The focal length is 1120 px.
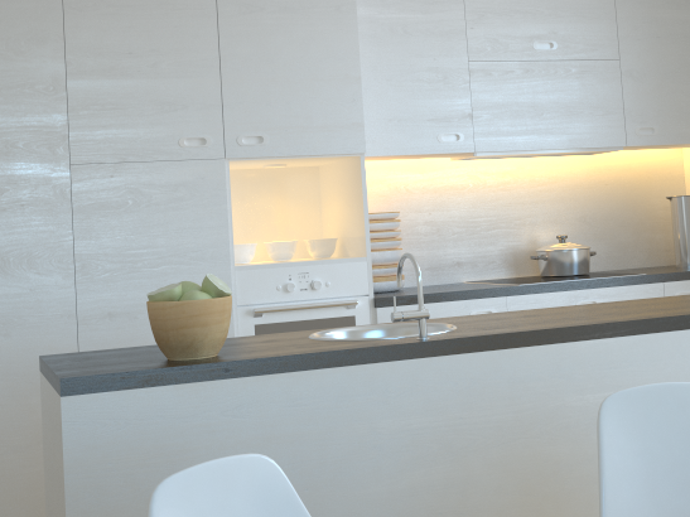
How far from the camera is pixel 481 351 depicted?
9.20 feet

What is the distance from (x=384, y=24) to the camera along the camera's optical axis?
16.0ft

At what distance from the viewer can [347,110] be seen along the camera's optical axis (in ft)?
15.1

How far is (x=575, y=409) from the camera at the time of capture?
9.49 feet

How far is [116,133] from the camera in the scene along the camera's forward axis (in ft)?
14.0

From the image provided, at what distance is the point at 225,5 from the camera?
4421 mm

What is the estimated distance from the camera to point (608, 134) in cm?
524

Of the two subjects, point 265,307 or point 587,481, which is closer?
point 587,481

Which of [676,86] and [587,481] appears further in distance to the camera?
[676,86]

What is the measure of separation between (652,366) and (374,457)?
0.81 metres

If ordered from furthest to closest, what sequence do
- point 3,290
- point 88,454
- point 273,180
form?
point 273,180 > point 3,290 > point 88,454

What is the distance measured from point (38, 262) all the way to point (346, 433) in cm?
193

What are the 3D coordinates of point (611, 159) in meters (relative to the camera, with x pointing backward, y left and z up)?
(-5.70, -1.37, 0.51)

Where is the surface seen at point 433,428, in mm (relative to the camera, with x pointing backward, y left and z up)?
(-2761, -215, -408)

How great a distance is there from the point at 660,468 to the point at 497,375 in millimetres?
724

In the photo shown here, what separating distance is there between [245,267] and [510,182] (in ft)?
5.40

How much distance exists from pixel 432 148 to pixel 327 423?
247cm

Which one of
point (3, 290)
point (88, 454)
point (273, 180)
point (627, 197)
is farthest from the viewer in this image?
point (627, 197)

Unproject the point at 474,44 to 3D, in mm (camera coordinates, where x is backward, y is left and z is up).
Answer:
(-5013, -592, 972)

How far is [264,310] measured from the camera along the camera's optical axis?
14.7 ft

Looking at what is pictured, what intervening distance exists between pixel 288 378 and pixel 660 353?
3.35ft

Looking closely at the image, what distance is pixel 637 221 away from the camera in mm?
5747

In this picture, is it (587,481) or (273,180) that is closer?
(587,481)
